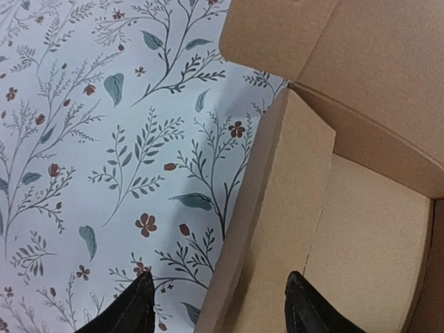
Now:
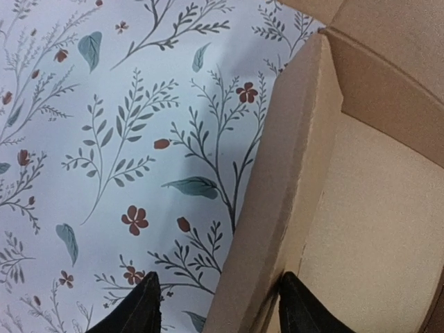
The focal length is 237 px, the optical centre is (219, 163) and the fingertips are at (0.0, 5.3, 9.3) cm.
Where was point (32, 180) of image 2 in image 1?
[60, 188]
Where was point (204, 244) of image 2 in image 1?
[200, 246]
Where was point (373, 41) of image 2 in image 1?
[330, 91]
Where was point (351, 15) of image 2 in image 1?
[311, 73]
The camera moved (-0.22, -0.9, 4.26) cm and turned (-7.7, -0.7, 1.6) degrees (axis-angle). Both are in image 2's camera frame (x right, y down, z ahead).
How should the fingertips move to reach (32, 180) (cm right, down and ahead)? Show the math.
Match in image 1: (60, 188)
Lens distortion: too large to triangulate
Depth by eye: about 12.5 cm
Right of the camera: about -12.7 cm
Down from the camera: about 1.1 cm
From the fingertips = (right, down, depth) - fingertips = (-12.7, 1.1, 12.5) - (0.0, 5.3, 9.3) = (-12.7, -4.2, 3.2) cm
Between the fingers? no
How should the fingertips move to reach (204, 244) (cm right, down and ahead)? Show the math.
Match in image 1: (200, 246)
Lens distortion: small
With the camera's turn undone = (200, 246) rotated by (7.7, 0.7, -1.6) degrees = (205, 212)
Shift in y = 212 - 244 = -32 px
Pixels from centre = 212 - 163 = 49 px
Depth = (focal length * move down - pixels from centre * move ahead) / shift = (237 * (-0.9) - 49 * 4.26) / (-32) = (-213.3 - 208.74) / (-32) = -422.04 / (-32) = 13.2 cm
Right of the camera: about -0.9 cm
Down from the camera: about 4.7 cm
From the fingertips = (right, down, depth) - fingertips = (-0.9, 4.7, 13.2) - (0.0, 5.3, 9.3) = (-0.9, -0.6, 3.9) cm
Between the fingers? no
